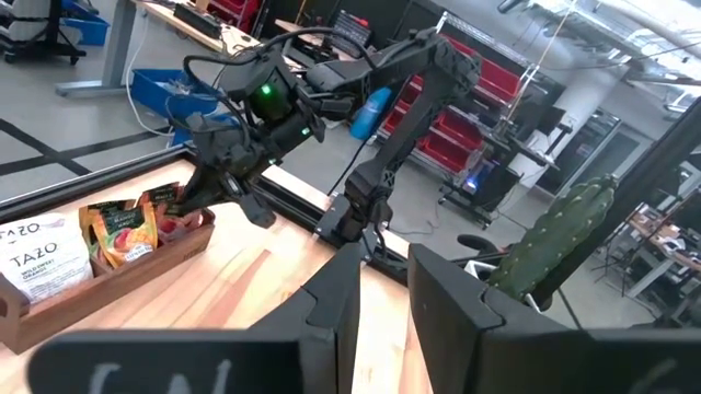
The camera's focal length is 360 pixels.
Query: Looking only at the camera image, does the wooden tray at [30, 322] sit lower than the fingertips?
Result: Yes.
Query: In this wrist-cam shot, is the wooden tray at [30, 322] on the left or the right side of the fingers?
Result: Left.
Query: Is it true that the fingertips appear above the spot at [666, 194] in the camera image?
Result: No.
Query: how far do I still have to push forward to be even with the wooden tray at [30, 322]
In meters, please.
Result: 0.157 m.
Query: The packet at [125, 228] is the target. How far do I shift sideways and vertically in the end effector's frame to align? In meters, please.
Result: Left by 0.277 m and down by 0.116 m.
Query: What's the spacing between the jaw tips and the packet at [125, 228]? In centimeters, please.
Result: 40.9 cm.
